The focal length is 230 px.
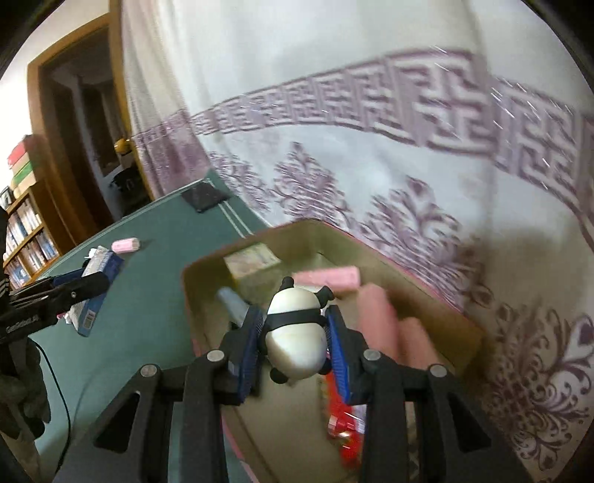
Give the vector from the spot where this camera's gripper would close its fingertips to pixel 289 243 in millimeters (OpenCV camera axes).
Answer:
(-6, -48, 161)

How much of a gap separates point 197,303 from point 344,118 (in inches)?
9.47

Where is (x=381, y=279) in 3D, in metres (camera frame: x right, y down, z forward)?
(0.089, 0.026, 0.216)

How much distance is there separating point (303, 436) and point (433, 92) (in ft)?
0.757

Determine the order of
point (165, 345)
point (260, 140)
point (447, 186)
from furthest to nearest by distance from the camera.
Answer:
point (260, 140), point (165, 345), point (447, 186)

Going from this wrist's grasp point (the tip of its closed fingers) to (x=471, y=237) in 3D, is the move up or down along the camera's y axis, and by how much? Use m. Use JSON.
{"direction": "up", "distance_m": 0.046}

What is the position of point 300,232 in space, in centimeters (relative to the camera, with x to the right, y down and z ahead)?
(0.9, -2.7, 29.0)

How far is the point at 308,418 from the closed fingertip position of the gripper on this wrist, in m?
0.100

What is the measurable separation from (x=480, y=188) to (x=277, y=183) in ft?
0.815

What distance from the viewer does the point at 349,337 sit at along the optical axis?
0.088 m

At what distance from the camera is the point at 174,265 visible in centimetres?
34.5

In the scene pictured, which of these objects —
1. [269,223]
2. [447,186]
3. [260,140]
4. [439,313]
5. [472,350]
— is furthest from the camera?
[269,223]

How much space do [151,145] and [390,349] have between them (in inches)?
32.07

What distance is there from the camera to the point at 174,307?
0.273 meters

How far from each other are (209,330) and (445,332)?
0.234 metres

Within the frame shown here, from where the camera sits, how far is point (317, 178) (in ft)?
0.789

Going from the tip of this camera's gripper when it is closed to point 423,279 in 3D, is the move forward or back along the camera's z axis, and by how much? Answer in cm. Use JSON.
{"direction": "forward", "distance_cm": 3.5}

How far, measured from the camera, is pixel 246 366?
7.5 cm

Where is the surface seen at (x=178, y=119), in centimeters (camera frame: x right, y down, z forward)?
(-33.4, -38.8, 52.3)

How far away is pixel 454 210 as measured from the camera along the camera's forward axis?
0.329 ft

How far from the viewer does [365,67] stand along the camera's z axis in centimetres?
10.0

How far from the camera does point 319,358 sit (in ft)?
0.304

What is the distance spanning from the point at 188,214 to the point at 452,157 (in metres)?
0.508

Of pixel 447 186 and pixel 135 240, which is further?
pixel 135 240

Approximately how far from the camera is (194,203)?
1.640ft

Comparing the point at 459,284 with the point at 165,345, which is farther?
the point at 165,345

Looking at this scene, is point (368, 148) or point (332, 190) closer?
point (368, 148)
